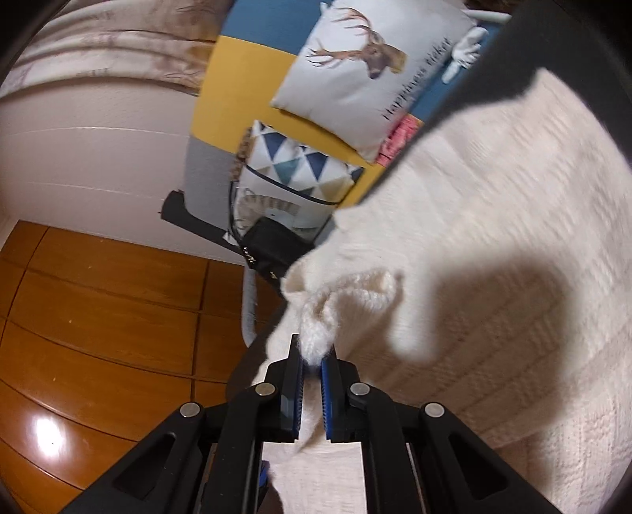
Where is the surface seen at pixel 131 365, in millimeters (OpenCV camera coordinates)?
(-895, 445, 899)

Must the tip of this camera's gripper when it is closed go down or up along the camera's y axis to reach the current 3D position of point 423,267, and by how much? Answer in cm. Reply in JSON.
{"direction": "up", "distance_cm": 4.2}

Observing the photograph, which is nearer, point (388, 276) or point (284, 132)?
point (388, 276)

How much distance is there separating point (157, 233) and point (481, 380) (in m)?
1.584

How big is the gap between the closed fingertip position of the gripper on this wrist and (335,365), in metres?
0.037

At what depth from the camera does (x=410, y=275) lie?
155mm

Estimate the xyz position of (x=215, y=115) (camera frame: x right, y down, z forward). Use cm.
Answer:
(-30.5, -50.2, 59.8)

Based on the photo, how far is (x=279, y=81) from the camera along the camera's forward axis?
497 millimetres

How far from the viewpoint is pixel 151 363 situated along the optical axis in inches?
37.86

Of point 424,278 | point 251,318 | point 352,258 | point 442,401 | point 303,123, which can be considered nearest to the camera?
point 442,401

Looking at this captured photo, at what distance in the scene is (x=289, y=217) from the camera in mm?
721

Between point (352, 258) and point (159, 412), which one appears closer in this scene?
point (352, 258)

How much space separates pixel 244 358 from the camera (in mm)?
656

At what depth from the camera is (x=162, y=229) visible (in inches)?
48.77

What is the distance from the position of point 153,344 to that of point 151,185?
0.813 meters

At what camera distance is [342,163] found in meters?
0.612

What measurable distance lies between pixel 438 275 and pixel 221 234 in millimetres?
1048

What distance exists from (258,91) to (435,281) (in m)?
0.687

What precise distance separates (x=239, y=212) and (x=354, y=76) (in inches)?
21.53

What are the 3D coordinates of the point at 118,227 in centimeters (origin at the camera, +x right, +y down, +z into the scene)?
(-122.0, -30.1, 114.8)

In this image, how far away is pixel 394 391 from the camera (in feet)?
0.467

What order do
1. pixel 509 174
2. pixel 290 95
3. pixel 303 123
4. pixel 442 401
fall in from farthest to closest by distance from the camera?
pixel 303 123, pixel 290 95, pixel 442 401, pixel 509 174

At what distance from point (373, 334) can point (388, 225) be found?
3.31 inches

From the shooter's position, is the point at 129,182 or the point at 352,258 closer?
the point at 352,258

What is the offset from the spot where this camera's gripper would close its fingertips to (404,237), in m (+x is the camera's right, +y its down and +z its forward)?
(0.065, -0.064, 0.036)

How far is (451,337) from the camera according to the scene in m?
0.116

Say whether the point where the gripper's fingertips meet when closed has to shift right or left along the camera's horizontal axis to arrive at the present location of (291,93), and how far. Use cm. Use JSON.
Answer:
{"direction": "left", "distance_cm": 5.1}
